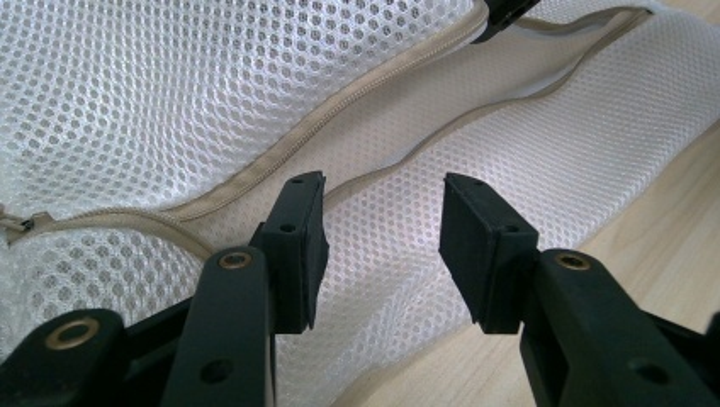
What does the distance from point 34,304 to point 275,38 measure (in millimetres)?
112

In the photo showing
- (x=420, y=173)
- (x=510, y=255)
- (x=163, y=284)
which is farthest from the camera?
(x=420, y=173)

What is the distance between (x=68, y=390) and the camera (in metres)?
0.047

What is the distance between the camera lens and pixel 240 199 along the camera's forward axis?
0.156 metres

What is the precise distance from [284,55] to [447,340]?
12.8 cm

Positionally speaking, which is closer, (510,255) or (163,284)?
(510,255)

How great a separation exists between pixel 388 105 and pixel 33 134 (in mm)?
152

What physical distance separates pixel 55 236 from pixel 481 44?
0.220m

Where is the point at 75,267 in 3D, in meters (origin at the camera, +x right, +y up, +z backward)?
(-0.085, -0.019, -0.109)

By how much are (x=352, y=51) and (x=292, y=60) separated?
22mm

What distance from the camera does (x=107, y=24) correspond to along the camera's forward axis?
15.7cm

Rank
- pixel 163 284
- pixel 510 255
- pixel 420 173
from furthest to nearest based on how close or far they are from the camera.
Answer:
pixel 420 173, pixel 163 284, pixel 510 255

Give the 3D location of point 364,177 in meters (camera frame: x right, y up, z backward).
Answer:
(0.002, 0.012, -0.169)

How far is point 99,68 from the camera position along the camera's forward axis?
15.8 cm

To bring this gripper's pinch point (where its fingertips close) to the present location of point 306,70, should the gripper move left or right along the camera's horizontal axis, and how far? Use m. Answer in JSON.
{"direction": "left", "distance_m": 0.029}

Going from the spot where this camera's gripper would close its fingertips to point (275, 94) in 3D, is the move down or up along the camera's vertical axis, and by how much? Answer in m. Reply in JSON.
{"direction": "up", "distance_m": 0.043}

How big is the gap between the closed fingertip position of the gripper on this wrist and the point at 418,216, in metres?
0.056

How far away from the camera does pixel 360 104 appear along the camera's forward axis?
7.47 inches

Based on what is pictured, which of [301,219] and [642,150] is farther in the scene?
[642,150]

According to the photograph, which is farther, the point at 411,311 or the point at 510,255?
the point at 411,311

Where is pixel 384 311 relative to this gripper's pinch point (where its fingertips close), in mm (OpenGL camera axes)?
(0, -40, -34)

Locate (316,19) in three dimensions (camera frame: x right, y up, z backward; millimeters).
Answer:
(-15, 64, -127)

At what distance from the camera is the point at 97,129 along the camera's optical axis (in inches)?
6.07

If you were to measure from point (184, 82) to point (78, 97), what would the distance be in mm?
49

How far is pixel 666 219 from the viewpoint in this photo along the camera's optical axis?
7.53 inches

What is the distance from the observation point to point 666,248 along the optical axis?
7.25 inches

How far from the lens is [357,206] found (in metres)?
0.163
